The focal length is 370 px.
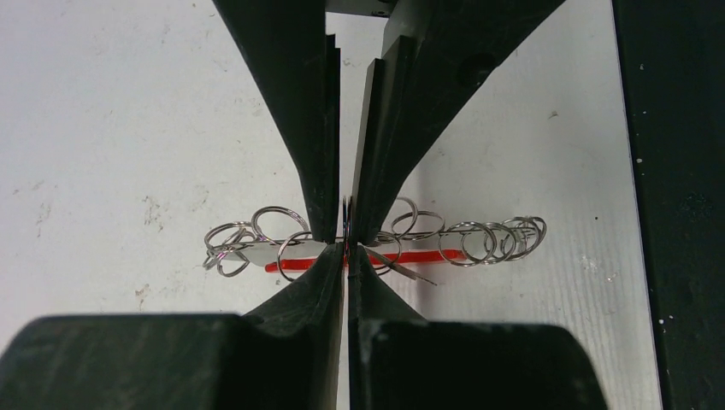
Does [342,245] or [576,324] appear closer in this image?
[342,245]

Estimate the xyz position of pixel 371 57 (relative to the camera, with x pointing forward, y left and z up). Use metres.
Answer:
(0.276, -0.008, 0.114)

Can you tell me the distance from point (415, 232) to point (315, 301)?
15.4 centimetres

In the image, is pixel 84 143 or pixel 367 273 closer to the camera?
pixel 367 273

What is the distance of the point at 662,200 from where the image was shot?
199 millimetres

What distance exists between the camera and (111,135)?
0.35 m

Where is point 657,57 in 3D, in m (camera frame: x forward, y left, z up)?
(0.213, -0.173, 0.089)

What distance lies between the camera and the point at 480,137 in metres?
0.24

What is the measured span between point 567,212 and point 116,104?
40.2 cm

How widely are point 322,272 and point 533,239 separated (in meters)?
0.15

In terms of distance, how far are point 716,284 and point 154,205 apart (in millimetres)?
383

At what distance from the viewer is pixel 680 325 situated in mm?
186

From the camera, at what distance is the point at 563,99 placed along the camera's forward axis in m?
0.23

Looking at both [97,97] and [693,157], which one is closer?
[693,157]

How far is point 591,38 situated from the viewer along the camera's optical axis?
0.23m

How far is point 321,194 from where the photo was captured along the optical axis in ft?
0.35

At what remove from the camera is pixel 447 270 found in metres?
0.23

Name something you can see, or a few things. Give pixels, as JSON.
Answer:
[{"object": "keyring", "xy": [478, 242]}]
